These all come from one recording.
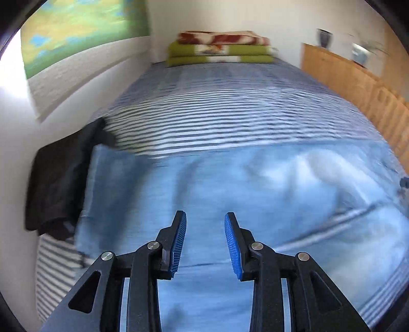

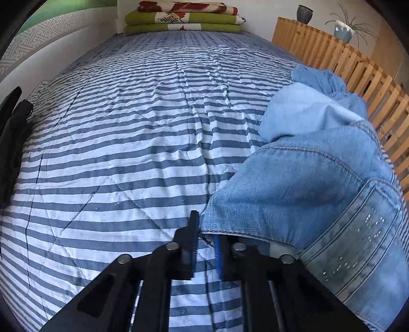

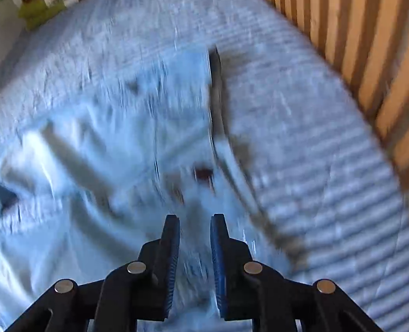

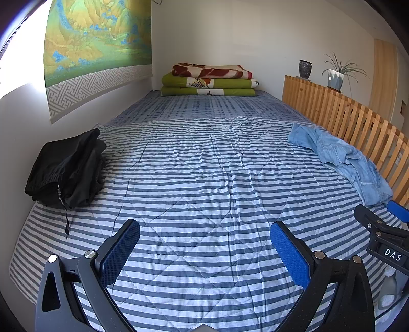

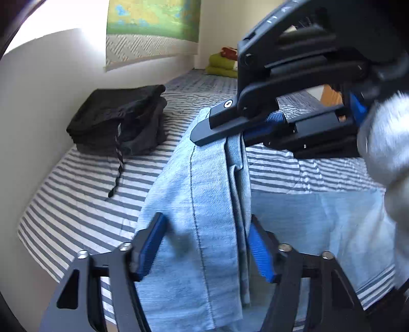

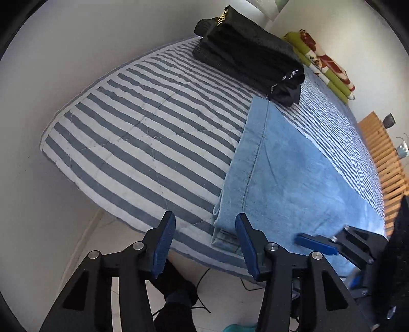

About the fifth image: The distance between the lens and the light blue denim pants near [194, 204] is 11.4 centimeters.
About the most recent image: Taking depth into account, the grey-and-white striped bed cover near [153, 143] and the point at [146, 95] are 9.2 centimeters apart.
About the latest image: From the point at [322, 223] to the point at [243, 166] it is 18.5 centimeters.
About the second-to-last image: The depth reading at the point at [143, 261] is 6.8 centimeters.
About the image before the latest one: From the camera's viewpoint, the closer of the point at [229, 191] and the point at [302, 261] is the point at [302, 261].
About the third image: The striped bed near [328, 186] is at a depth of 26.6 centimeters.
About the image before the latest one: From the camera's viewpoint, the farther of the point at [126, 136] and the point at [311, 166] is the point at [311, 166].
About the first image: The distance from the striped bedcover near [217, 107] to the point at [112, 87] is 67.6 centimeters.
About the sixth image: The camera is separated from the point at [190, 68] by 27.6 centimeters.
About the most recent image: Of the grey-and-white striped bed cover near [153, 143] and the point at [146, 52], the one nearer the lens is the grey-and-white striped bed cover near [153, 143].
